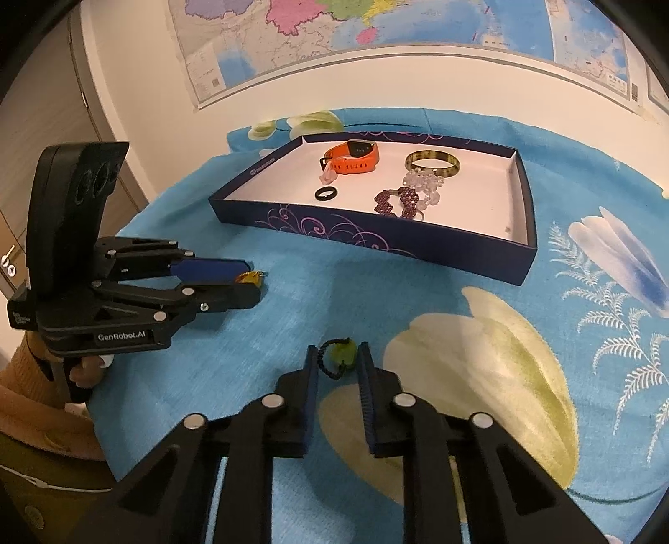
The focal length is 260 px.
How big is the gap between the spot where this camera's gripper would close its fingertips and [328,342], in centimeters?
1.1

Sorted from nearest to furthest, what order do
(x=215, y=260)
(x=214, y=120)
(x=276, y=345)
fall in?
(x=276, y=345)
(x=215, y=260)
(x=214, y=120)

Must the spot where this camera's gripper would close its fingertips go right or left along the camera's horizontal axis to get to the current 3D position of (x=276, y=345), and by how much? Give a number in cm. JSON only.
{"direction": "left", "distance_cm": 3.6}

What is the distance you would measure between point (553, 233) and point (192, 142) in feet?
2.916

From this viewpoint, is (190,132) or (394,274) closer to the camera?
(394,274)

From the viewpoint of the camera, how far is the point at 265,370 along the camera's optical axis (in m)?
0.135

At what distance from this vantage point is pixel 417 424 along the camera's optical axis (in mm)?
66

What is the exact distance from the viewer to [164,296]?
11.8cm

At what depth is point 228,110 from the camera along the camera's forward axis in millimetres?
471

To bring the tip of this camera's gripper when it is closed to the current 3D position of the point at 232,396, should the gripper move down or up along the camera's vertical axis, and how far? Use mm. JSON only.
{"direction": "down", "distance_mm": 24}

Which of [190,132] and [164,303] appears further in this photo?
[190,132]

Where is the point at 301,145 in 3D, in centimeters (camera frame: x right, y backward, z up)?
(-5.1, -33.9, 21.6)

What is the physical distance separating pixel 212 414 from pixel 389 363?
4.05 inches

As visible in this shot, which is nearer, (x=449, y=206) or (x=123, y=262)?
(x=123, y=262)

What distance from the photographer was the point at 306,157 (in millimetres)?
330

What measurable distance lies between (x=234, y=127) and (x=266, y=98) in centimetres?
14.5

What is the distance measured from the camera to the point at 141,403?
13.1 centimetres

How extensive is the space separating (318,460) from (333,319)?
0.261ft

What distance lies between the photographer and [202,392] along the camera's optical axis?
0.432 feet

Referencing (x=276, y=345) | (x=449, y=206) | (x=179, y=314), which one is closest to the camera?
(x=179, y=314)

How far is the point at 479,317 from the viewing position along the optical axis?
0.127 meters

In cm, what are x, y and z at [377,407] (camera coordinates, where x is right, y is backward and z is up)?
(1.4, -7.8, -3.9)

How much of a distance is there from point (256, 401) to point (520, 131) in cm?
41.0

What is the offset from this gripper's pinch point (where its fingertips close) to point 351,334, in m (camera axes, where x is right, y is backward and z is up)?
(0.008, -0.011, 0.012)

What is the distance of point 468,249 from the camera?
0.136 meters

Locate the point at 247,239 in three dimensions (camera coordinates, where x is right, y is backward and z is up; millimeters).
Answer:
(-82, -225, 46)

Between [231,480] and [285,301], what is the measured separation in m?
0.127
